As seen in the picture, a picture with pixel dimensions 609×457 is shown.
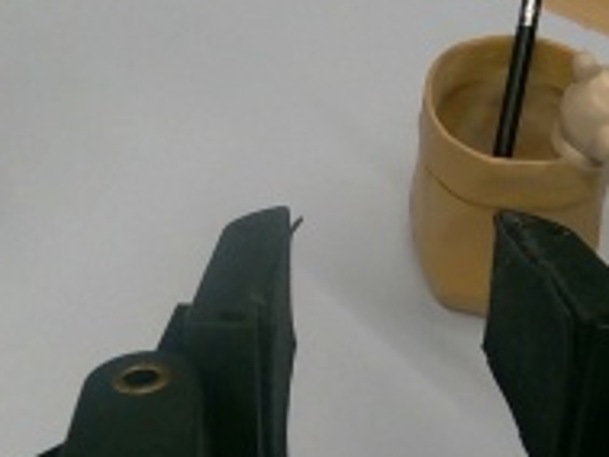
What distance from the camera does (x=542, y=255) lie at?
0.09 meters

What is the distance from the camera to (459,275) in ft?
0.84

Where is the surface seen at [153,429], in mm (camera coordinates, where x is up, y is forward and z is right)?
(-18, 64, -14)

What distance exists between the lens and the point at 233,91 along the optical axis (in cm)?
38.4

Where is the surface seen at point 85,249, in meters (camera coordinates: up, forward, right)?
(-0.009, 0.312, -0.096)

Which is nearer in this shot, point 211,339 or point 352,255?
point 211,339

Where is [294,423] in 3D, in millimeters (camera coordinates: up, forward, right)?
(-69, 248, -3)

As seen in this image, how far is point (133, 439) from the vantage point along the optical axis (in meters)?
0.06

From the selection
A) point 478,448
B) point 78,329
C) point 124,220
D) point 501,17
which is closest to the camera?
point 478,448

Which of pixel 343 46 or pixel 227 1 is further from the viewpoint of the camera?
pixel 227 1

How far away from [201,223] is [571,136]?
168mm

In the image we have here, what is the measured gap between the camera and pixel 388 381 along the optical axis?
0.841 ft

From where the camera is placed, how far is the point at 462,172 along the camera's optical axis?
0.23 meters

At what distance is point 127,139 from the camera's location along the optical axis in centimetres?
36.2

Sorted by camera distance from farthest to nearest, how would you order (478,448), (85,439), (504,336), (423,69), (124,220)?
(423,69), (124,220), (478,448), (504,336), (85,439)

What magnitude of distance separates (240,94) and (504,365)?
30.8cm

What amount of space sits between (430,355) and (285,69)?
0.20 meters

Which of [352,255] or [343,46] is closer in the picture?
[352,255]

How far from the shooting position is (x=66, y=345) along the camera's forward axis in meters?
0.28

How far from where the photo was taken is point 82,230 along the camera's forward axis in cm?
32.1

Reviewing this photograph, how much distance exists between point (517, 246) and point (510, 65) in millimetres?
187

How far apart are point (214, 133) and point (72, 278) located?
0.347 feet
